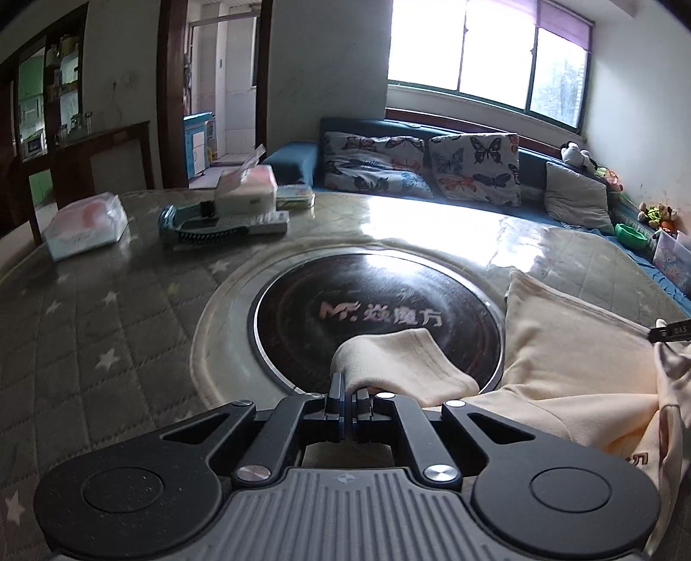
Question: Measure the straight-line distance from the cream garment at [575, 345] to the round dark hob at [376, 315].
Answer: 20.6 centimetres.

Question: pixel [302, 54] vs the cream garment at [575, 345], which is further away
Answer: Pixel [302, 54].

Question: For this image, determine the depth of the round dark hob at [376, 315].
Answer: 28.6 centimetres.

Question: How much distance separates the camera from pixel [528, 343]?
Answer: 25.9 centimetres.

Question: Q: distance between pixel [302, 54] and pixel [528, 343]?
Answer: 209.2 centimetres.

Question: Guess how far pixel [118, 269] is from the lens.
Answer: 31.0 centimetres.

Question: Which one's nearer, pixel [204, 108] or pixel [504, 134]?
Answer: Pixel [504, 134].

